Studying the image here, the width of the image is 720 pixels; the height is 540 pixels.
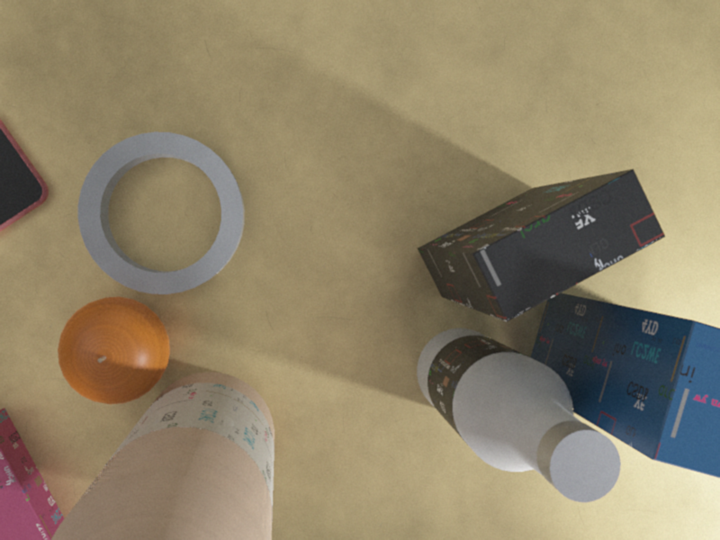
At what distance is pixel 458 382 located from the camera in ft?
1.437

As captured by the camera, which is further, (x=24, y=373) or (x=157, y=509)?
(x=24, y=373)

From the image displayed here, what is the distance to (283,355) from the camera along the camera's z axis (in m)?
0.543

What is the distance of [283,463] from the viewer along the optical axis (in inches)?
21.50

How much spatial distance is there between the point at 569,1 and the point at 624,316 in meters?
0.242

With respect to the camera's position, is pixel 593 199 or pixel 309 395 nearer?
pixel 593 199

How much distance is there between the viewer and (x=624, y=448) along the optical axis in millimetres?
570

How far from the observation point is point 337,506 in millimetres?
551

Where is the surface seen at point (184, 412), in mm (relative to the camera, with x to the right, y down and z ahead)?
(-92, 74, 415)

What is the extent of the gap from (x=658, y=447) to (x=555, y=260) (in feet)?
0.326

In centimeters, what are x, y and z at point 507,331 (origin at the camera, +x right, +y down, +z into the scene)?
(10.3, 4.3, 55.8)

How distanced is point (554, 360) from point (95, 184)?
0.313 metres

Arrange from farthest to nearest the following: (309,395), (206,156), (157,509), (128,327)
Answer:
(309,395) → (206,156) → (128,327) → (157,509)

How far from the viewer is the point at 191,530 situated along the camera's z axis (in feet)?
0.949

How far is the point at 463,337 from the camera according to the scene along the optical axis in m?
0.508

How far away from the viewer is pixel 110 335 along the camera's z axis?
1.548 feet

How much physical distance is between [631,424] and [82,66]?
400mm

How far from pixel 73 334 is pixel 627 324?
0.318m

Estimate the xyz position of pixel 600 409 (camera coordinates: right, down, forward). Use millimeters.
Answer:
(130, 75, 430)

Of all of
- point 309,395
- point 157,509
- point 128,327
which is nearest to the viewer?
point 157,509

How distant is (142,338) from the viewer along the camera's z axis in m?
0.480

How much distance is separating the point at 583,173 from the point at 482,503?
243 mm

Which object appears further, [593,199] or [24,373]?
[24,373]
